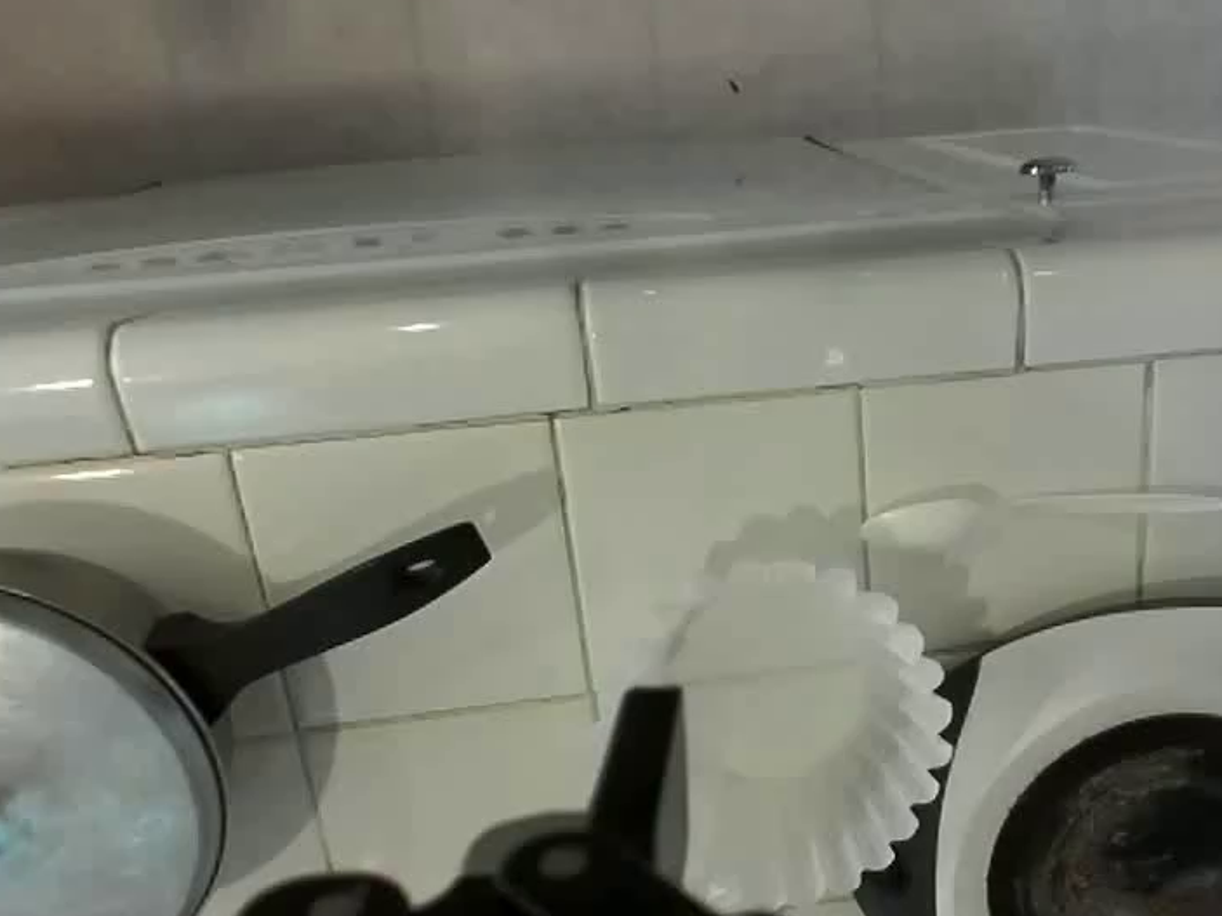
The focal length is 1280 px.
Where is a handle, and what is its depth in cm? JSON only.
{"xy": [219, 652], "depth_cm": 41.4}
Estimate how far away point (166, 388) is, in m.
0.431
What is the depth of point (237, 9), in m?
1.210
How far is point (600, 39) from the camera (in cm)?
125.8
